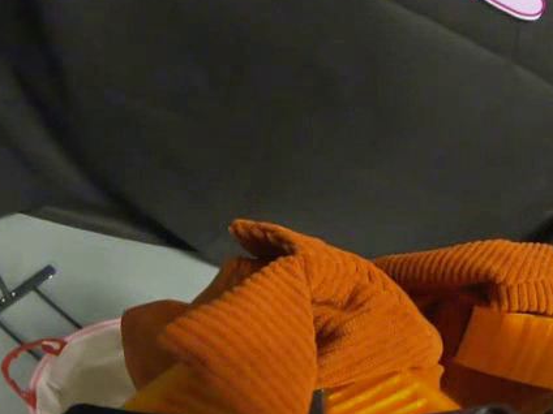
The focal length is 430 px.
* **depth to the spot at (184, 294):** 111.5 cm
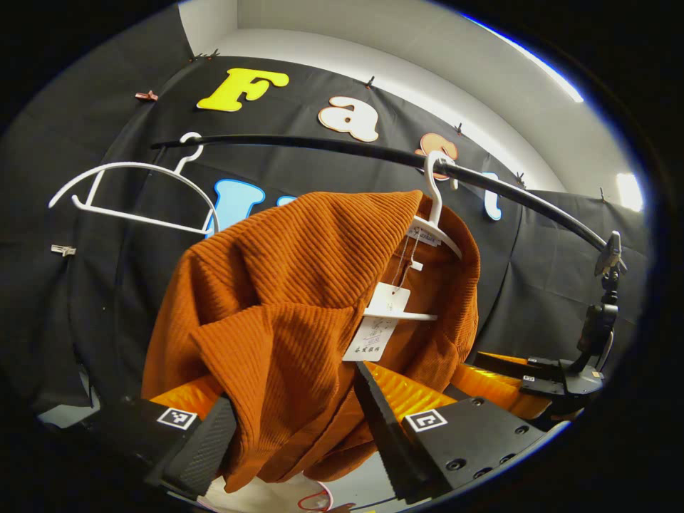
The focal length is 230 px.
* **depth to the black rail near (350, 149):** 22.6 cm
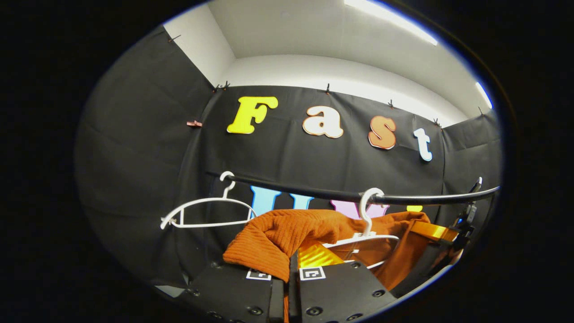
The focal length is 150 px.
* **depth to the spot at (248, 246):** 7.7 cm
